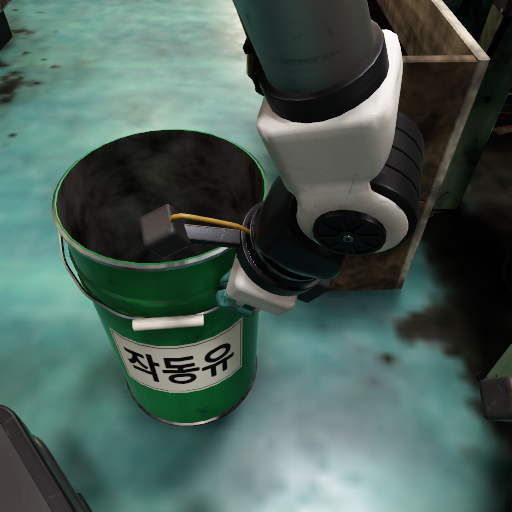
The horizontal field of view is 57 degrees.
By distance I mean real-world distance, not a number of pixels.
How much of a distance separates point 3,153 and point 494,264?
113.7 cm

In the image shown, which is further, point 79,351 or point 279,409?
point 79,351

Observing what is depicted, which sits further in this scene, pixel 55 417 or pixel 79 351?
pixel 79 351

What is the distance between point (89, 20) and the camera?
5.551 feet

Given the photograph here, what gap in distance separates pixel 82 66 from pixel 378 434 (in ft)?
4.41

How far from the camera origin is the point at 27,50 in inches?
60.06

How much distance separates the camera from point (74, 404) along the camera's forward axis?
28.49 inches

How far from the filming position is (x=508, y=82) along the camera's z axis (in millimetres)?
810

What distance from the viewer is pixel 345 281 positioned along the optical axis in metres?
0.86

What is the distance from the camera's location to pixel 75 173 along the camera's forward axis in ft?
1.73

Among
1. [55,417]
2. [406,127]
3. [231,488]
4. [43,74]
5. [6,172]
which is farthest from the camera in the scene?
[43,74]

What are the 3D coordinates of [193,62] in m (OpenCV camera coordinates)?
(-0.196, -0.608, 1.486)

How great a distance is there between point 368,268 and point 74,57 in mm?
1209

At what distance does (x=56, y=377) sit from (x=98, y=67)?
1.06m

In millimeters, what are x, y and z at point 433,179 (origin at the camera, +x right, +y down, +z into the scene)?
(259, -112, 692)

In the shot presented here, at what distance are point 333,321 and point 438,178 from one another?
0.30m

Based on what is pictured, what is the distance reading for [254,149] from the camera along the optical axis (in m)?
1.18

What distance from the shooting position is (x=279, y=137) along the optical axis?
199 mm

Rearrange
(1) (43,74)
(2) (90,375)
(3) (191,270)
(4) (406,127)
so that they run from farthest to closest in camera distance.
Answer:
(1) (43,74) > (2) (90,375) > (3) (191,270) > (4) (406,127)

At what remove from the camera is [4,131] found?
121.5 centimetres

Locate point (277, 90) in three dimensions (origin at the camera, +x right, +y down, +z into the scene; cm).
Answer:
(0.9, -6.7, 19.1)

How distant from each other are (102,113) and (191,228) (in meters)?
1.10

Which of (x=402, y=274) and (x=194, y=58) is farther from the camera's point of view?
(x=194, y=58)
